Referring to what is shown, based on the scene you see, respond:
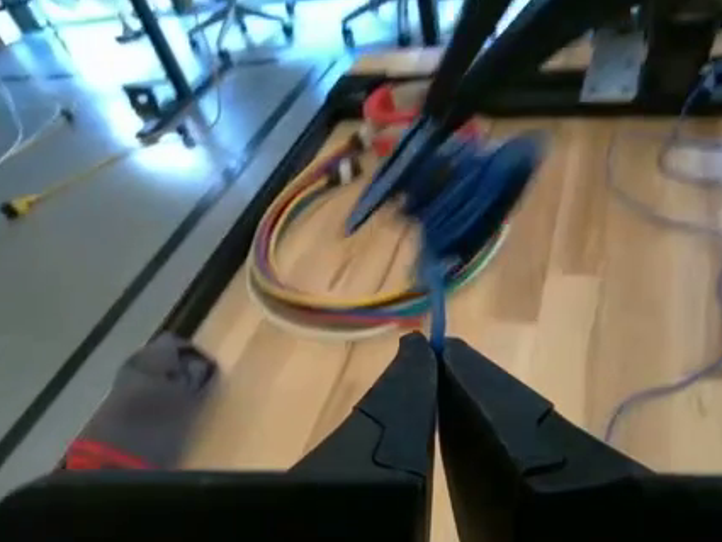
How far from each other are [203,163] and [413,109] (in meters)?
2.209

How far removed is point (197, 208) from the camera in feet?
7.640

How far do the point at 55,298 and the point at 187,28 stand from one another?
225.6 cm

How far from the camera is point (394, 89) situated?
0.609 meters

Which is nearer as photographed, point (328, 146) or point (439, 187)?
point (439, 187)

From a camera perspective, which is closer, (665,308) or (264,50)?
(665,308)

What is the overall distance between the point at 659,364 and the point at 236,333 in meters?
0.326

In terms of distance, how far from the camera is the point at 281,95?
2989 millimetres

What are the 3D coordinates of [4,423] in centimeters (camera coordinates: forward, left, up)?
(165.5, 106.7, -45.8)

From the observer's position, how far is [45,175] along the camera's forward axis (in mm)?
2889

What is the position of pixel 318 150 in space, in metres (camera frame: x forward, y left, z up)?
(0.659, 0.050, 0.144)

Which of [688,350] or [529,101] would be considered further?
[529,101]

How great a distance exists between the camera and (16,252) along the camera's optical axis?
2.382m

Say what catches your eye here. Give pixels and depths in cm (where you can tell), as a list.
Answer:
- cord [435, 315]
- blurred coil [471, 187]: 17.7 cm

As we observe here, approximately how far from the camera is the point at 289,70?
10.584 ft

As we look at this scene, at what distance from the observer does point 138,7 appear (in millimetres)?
2901

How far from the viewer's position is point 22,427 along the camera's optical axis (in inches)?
64.12

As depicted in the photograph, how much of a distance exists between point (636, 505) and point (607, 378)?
360 millimetres
